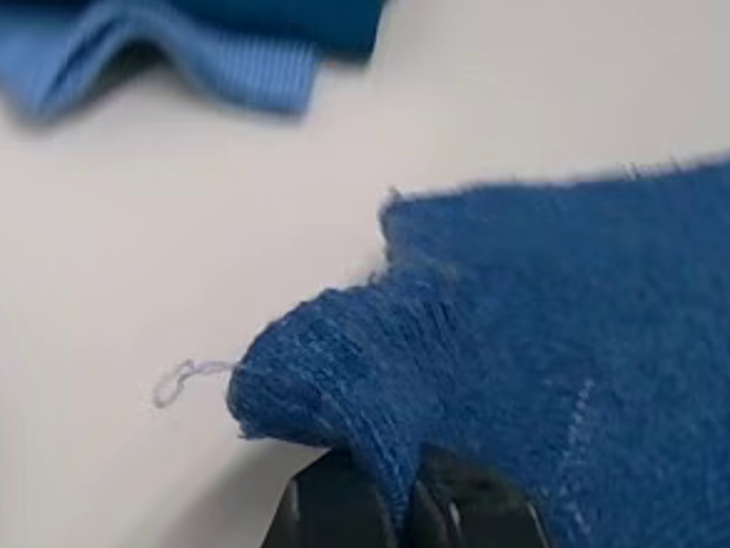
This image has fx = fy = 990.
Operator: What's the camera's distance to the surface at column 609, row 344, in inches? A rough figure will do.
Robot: Roughly 5 inches
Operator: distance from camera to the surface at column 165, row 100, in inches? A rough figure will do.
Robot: Roughly 8 inches
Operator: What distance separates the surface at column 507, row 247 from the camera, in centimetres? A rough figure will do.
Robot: Roughly 14 centimetres
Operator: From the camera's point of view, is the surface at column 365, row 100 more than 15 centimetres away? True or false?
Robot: True
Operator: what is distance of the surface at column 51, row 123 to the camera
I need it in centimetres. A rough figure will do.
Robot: Roughly 19 centimetres
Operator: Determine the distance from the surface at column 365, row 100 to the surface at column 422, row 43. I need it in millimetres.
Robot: Roughly 27 millimetres
